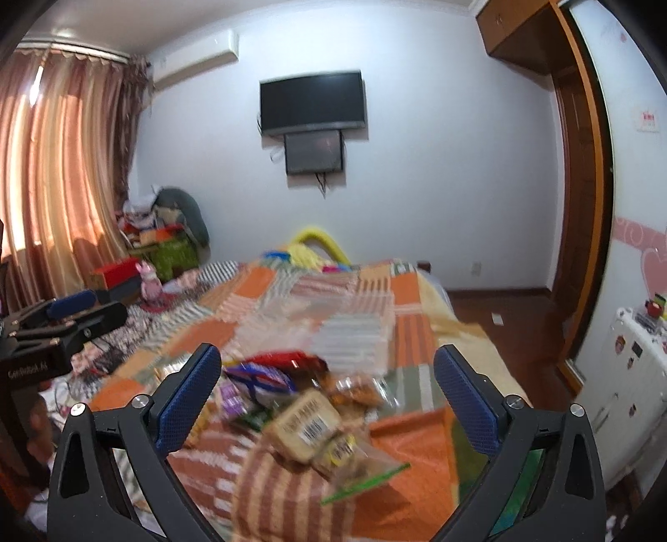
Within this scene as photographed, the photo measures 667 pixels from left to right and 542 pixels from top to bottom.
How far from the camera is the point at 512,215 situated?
1.55 metres

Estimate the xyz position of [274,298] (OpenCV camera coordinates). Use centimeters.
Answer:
(-16.7, 7.0, 82.2)

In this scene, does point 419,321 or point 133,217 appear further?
point 133,217

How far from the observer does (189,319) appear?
27.67 inches

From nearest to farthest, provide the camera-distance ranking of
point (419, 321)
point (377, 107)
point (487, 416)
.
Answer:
point (487, 416), point (419, 321), point (377, 107)

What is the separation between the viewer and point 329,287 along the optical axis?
846 mm

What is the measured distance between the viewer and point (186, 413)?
0.07 metres

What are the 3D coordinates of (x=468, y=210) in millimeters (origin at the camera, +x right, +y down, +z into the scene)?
(1025, -478, 1607)

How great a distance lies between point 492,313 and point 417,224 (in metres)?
0.85

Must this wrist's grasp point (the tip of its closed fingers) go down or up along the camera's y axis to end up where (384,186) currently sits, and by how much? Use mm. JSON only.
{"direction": "up", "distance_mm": 649}

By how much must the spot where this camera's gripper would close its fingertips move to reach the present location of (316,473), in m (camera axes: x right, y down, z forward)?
(-0.011, 0.159, 0.073)

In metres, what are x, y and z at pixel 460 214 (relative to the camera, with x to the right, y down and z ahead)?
(0.955, -0.450, 1.624)

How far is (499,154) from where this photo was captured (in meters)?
1.42

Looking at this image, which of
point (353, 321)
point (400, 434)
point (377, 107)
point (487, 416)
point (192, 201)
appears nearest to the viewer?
point (487, 416)

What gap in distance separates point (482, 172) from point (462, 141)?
263mm

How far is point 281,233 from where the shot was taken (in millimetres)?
1841

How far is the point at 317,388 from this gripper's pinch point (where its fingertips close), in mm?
205

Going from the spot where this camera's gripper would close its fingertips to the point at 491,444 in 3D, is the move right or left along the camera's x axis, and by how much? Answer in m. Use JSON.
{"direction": "right", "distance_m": 0.051}

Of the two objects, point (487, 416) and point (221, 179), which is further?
point (221, 179)

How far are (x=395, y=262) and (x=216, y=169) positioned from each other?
5.085 feet

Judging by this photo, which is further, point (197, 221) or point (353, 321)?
point (197, 221)

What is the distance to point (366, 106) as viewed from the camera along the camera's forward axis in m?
1.45

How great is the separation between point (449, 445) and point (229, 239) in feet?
6.45

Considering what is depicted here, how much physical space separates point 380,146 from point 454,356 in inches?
68.58

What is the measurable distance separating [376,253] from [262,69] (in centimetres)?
166.3

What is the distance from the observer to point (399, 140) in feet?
4.97

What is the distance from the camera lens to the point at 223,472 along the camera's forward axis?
19.9cm
